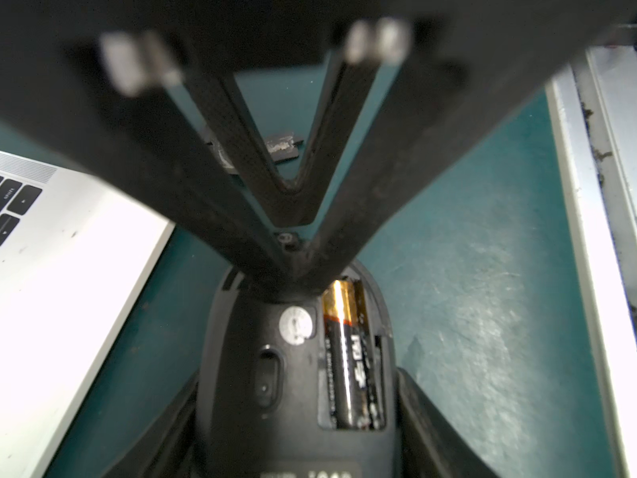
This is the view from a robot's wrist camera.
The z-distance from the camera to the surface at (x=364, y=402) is 6.9 cm.
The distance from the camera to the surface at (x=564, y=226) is 11.7 cm.
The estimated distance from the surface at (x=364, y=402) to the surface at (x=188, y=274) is 9.4 cm.
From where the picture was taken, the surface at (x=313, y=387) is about 6.8 cm away.
